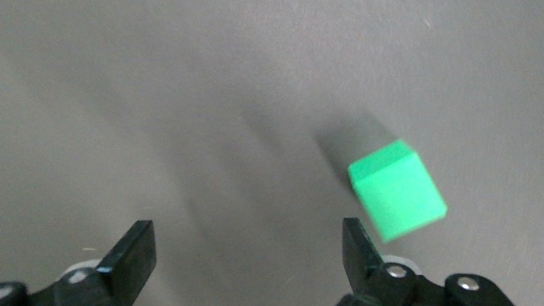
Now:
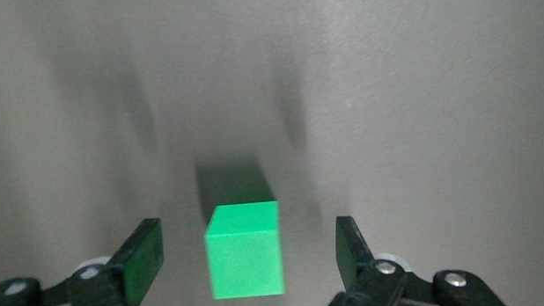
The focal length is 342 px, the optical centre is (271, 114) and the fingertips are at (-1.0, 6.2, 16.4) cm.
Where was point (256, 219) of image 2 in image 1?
[392, 155]
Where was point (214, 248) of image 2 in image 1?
[369, 189]
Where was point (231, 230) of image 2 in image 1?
[376, 170]
